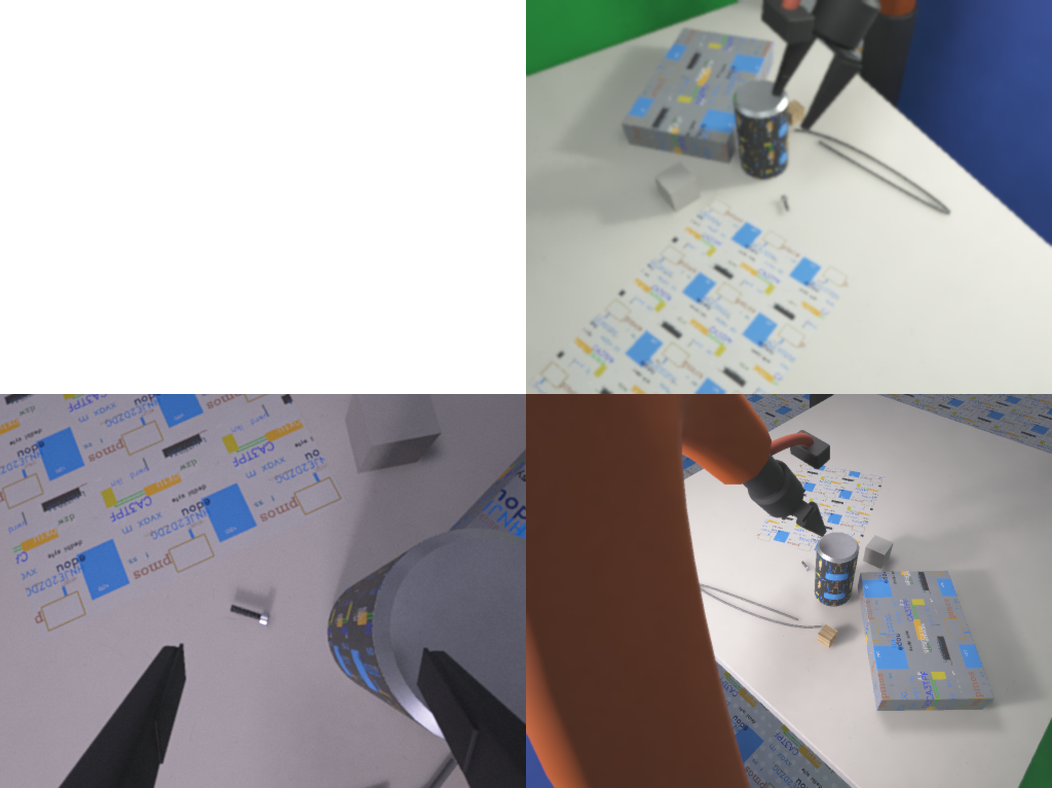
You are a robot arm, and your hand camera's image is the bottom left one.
> Calculate the end-effector-frame translation, excluding approach, that aligns the gripper with the can. Use cm. Just the number. Positive means left and down.
(-4.2, -0.5)
> Please check if the fingers are aligned to the bolt within 4 cm. (yes/no)
No
> Still short of the bolt after the jaws advance 21 cm straight ahead? (yes/no)
No
> How far in front of the tool tip does the can sit along the approach axis, ignoring sideways offset in cm? Just the number.
2.0
